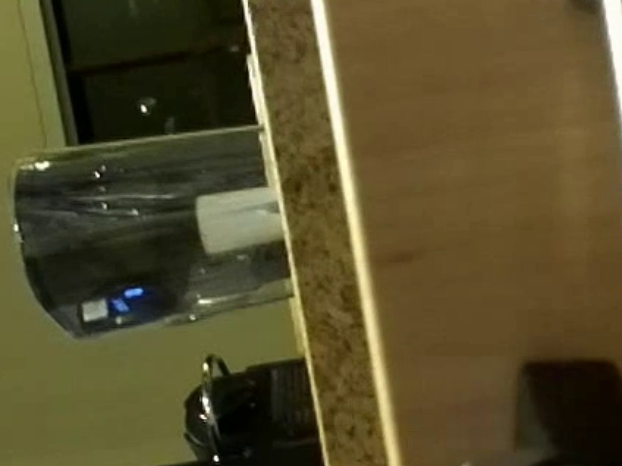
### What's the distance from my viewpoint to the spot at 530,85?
roughly 17.4 cm

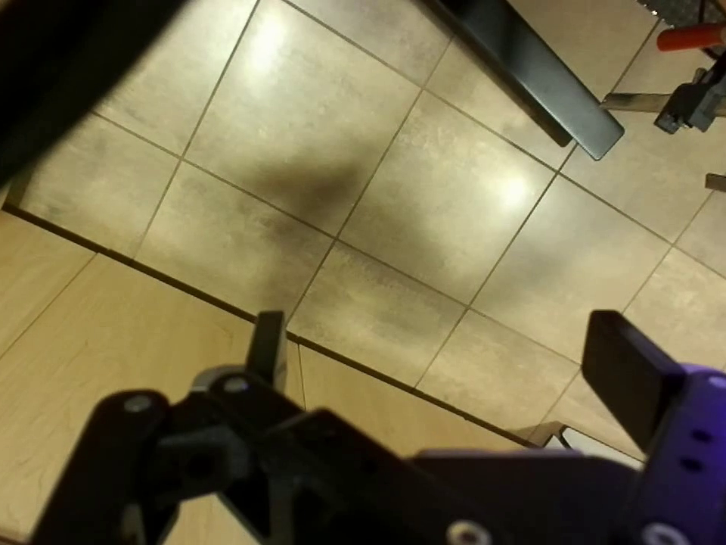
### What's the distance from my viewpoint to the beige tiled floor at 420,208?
roughly 119.8 cm

